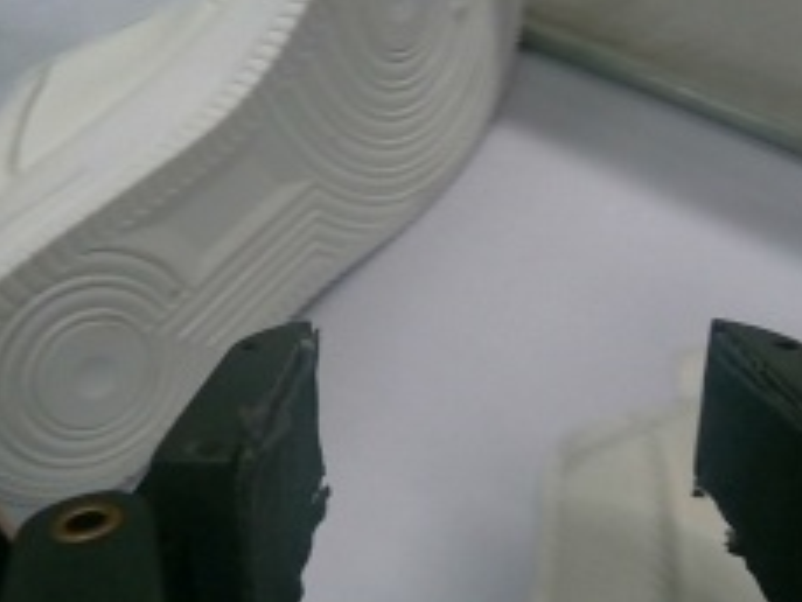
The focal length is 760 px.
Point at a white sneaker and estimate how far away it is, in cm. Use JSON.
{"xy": [201, 166], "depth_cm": 20.6}
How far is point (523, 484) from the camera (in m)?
0.23
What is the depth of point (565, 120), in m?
0.32
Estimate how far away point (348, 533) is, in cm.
22.6
